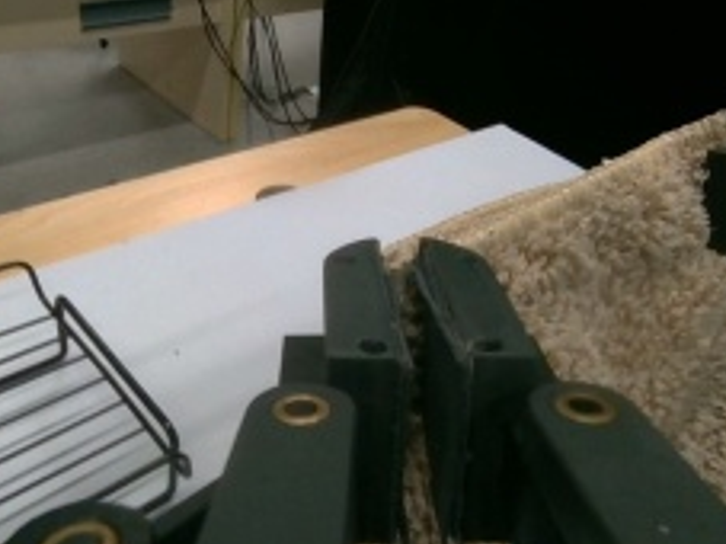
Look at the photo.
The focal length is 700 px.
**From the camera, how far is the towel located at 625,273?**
It's 6.3 inches away.

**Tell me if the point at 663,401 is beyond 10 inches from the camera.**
no

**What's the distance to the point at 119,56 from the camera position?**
Its depth is about 81.8 inches.

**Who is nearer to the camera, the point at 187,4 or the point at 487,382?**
I'd say the point at 487,382.

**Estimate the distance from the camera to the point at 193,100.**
73.1 inches.

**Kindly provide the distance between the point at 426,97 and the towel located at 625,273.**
Best guess: 61.3 inches.

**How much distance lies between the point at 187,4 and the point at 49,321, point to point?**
Somewhere around 53.0 inches.

